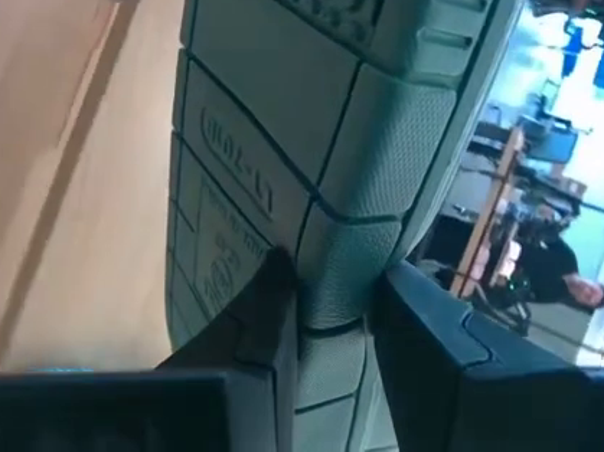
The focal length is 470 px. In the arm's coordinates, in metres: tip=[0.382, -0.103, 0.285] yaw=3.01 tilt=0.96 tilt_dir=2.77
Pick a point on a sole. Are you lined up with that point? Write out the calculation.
Sole: pixel (330, 274)
Spot straight below the gripper: (234, 223)
Error right in the picture ≈ -0.015 m, after correcting for the viewing angle (in raw pixels, the point is right of the landing spot)
Error up in the picture ≈ 0.013 m, after correcting for the viewing angle (in raw pixels, the point is below the landing spot)
Picture right, in the arm's axes = (cos(yaw), sin(yaw)) = (cos(3.01), sin(3.01)) = (-0.991, 0.131)
Picture up, in the arm's axes = (-sin(yaw), cos(yaw)) = (-0.131, -0.991)
Move = error right · picture right + error up · picture up = -0.015 · (-0.991, 0.131) + 0.013 · (-0.131, -0.991) = (0.013, -0.015) m
New position = tip + move = (0.382, -0.103) + (0.013, -0.015) = (0.395, -0.118) m
Distance to move = √(0.013² + (-0.015)²) = 0.01985 m
Lined up (within 0.02 m)? 0.01985 < 0.02, so yes
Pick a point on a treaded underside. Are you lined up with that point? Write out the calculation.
Treaded underside: pixel (273, 123)
Spot straight below the gripper: (234, 223)
Error right in the picture ≈ 0.002 m
Error up in the picture ≈ 0.033 m
Picture right, in the arm's axes = (cos(yaw), sin(yaw)) = (cos(3.01), sin(3.01)) = (-0.991, 0.131)
Picture up, in the arm's axes = (-sin(yaw), cos(yaw)) = (-0.131, -0.991)
Move = error right · picture right + error up · picture up = 0.002 · (-0.991, 0.131) + 0.033 · (-0.131, -0.991) = (-0.006, -0.032) m
New position = tip + move = (0.382, -0.103) + (-0.006, -0.032) = (0.376, -0.135) m
Distance to move = √((-0.006)² + (-0.032)²) = 0.033 m
Lined up (within 0.02 m)? 0.033 ≥ 0.02, so no
